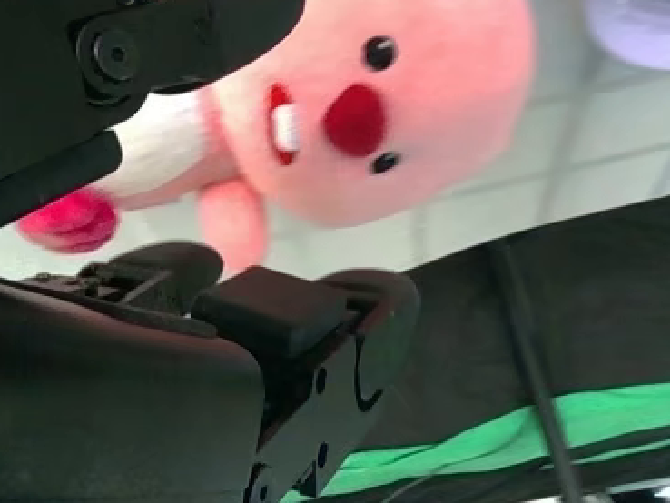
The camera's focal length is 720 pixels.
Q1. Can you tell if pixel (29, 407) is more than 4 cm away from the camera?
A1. Yes.

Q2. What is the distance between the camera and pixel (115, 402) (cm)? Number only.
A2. 7.3

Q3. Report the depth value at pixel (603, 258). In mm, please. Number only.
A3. 858

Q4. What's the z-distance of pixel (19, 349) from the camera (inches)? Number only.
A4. 2.5

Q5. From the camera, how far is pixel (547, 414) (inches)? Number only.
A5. 31.1

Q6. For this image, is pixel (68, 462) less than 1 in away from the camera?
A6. No.

